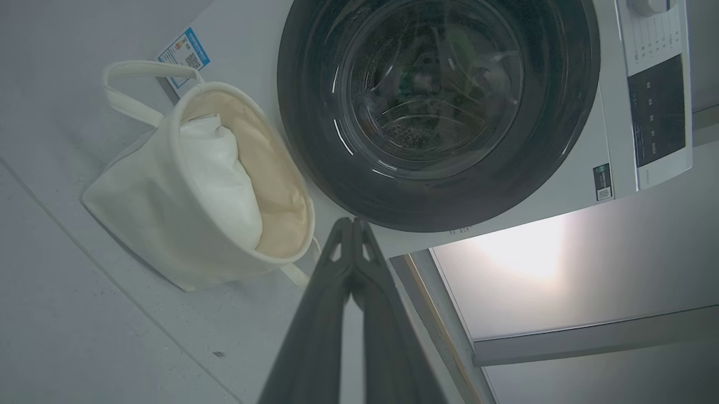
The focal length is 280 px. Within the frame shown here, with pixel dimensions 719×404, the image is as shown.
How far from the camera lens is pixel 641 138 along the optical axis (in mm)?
390

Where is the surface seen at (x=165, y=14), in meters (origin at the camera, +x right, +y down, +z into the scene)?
(-0.467, -0.450, 0.659)

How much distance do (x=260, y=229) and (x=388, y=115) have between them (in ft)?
1.12

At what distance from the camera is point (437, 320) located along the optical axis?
1.69m

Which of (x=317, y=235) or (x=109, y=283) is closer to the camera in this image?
(x=109, y=283)

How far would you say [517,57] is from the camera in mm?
414

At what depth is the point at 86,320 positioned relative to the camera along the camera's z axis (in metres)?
0.37

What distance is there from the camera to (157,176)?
1.111 feet

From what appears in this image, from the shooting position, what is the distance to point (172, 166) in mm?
327

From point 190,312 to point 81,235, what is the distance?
0.21 m

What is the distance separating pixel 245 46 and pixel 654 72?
638mm

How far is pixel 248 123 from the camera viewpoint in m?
0.54

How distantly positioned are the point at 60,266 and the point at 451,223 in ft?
1.98

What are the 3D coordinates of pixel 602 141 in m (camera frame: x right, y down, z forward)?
(0.382, -0.087, 0.413)

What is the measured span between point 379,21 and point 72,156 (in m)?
0.53

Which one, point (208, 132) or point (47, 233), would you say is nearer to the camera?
point (47, 233)

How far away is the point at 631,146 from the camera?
1.313ft

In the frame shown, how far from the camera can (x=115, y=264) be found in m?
0.42

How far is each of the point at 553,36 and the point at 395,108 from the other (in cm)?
25.8

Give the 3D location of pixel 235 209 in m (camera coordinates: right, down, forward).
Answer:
(-0.236, 0.026, 0.544)

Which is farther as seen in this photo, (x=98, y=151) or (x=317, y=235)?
(x=317, y=235)
